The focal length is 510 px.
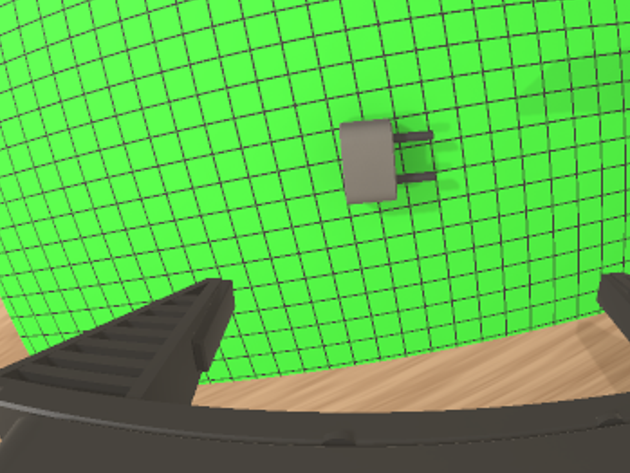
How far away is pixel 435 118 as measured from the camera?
225 mm

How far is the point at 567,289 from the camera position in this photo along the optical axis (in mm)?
259

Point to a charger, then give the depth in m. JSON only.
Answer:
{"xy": [376, 159], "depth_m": 0.214}

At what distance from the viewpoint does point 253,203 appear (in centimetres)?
24.7

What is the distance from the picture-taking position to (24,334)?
29.4 cm

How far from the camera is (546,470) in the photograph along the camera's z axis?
0.156 feet
